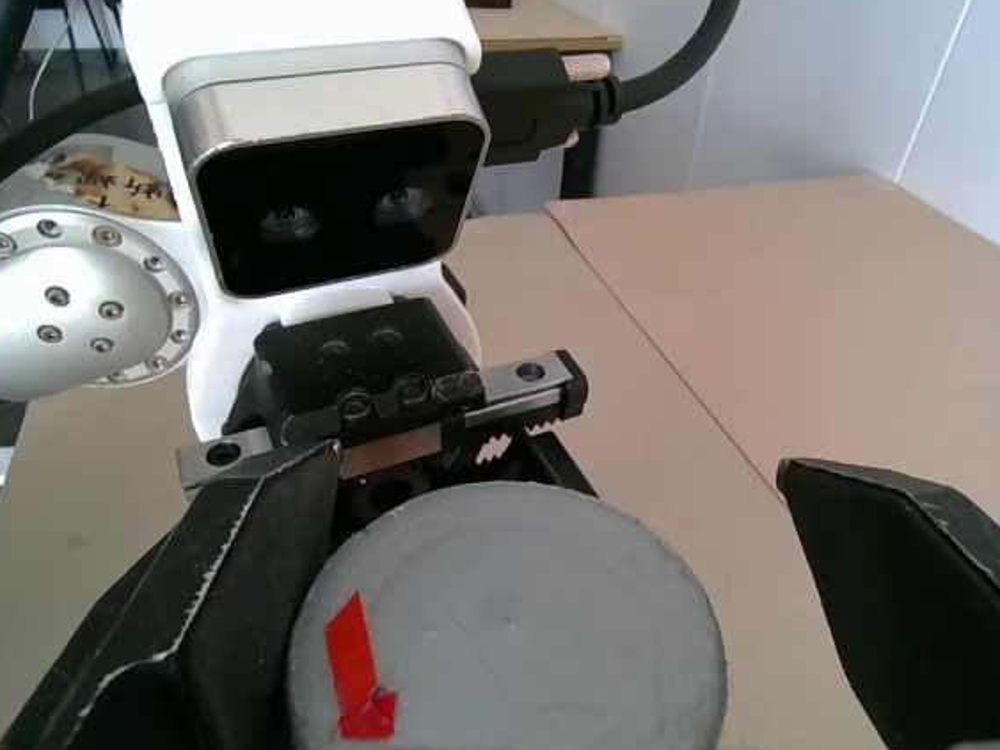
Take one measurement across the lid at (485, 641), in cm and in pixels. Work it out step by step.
Real size ~ 5.0 cm
Opposite edges: (297, 621), (726, 668)
Size in pixels = sqrt((726 - 297)**2 + (668 - 621)**2) = 432 px
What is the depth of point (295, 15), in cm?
9.2
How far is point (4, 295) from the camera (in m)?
0.168
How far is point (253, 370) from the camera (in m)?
0.136
